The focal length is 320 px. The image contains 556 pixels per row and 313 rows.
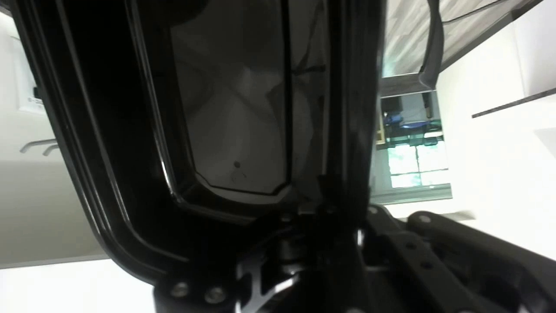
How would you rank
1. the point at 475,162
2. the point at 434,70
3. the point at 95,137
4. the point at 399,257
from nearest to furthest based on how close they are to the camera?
the point at 399,257
the point at 95,137
the point at 434,70
the point at 475,162

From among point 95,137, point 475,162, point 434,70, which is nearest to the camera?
point 95,137

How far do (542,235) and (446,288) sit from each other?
3150 millimetres

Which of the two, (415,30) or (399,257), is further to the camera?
(415,30)

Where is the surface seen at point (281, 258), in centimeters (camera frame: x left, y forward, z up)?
(-0.1, 12.3, -3.9)

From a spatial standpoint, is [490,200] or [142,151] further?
[490,200]

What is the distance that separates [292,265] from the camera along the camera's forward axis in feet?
0.405

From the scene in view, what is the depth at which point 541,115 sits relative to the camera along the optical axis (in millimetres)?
2274

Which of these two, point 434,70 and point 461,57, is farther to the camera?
point 461,57

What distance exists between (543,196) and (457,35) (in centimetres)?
173.0

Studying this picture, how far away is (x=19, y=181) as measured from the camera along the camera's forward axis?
1.785 feet

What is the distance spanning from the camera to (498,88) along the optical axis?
111.10 inches

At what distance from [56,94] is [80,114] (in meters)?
0.014

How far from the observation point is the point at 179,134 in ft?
0.692

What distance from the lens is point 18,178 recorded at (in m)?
0.541

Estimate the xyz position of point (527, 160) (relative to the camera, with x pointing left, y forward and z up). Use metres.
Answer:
(-1.947, 2.492, -0.032)

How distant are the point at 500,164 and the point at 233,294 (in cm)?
345.2

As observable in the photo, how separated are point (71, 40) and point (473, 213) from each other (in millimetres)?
4110

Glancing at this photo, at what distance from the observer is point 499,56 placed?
2779 millimetres

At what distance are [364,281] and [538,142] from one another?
296.2 centimetres

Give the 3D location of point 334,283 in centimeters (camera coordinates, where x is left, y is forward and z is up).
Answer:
(-1.4, 7.8, -3.1)

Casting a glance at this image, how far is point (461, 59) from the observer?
348.4cm

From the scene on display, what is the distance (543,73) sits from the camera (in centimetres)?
227.2
